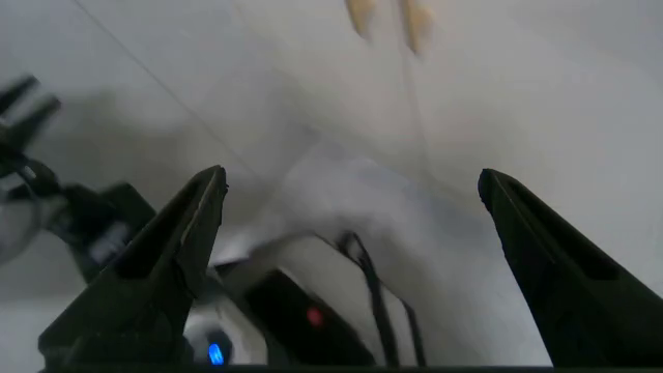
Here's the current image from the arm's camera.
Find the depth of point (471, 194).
628 millimeters
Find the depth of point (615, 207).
380 millimeters
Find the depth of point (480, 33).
308 millimeters
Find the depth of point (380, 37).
412 millimeters
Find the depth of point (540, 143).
376 millimeters
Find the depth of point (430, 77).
413 millimeters
